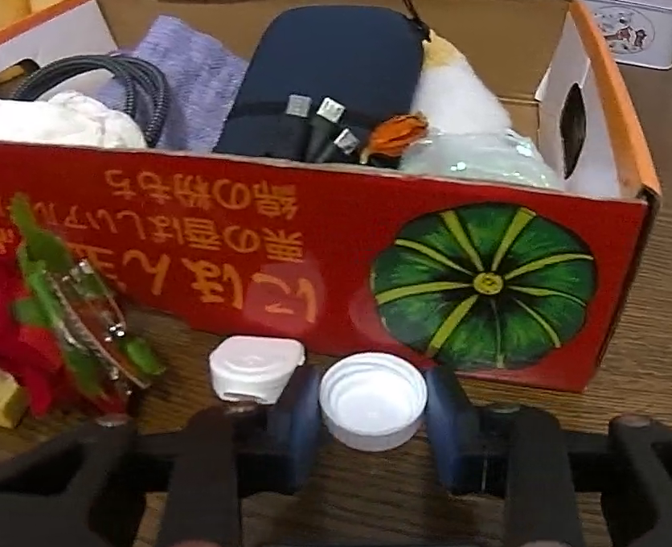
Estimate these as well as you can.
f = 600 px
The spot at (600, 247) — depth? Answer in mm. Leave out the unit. 136
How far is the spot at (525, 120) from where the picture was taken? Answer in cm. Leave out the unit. 32.4
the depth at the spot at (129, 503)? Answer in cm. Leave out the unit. 8.1
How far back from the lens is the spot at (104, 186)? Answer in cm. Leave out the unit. 16.6
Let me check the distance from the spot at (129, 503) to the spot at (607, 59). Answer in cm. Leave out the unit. 22.0
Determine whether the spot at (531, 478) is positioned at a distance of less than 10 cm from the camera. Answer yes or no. yes
